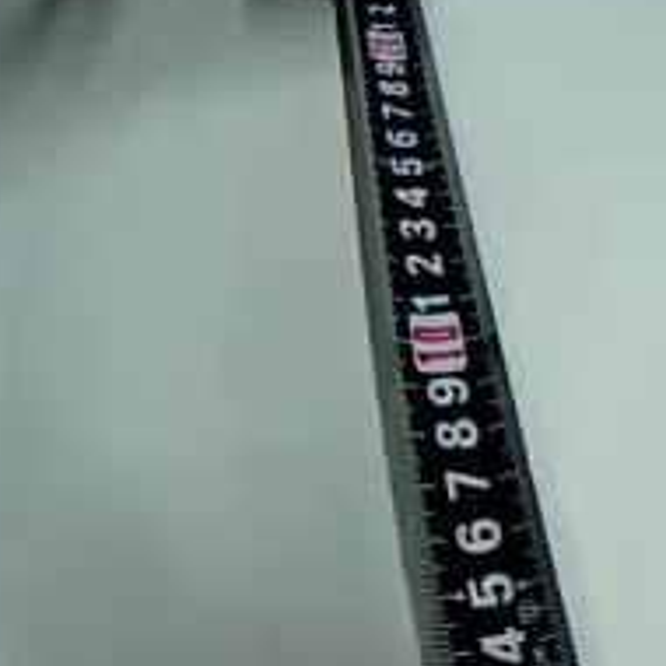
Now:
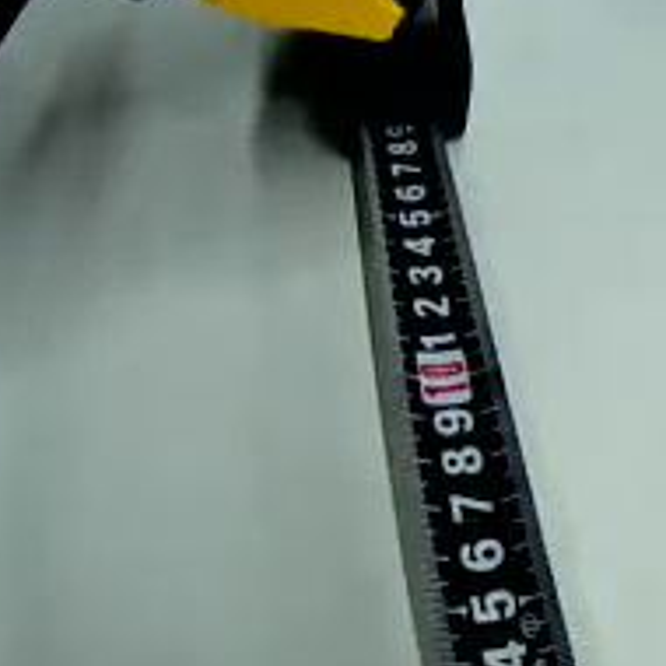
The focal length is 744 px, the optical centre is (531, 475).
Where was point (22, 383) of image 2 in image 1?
[25, 202]
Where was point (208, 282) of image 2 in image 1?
[200, 105]
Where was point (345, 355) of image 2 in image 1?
[319, 156]
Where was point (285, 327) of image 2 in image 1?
[267, 136]
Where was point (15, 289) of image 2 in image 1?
[22, 127]
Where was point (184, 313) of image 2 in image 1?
[176, 131]
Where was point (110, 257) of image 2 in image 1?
[111, 93]
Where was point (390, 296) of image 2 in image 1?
[361, 98]
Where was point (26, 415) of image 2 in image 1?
[27, 227]
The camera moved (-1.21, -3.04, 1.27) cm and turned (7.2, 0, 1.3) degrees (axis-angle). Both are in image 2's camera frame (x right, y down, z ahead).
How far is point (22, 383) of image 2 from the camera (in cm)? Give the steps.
Same point in image 1: (25, 202)
Lens distortion: too large to triangulate
Depth by eye: about 16.9 cm
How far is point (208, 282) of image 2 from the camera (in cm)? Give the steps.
Same point in image 1: (200, 105)
Lens distortion: too large to triangulate
Depth by eye: about 18.2 cm
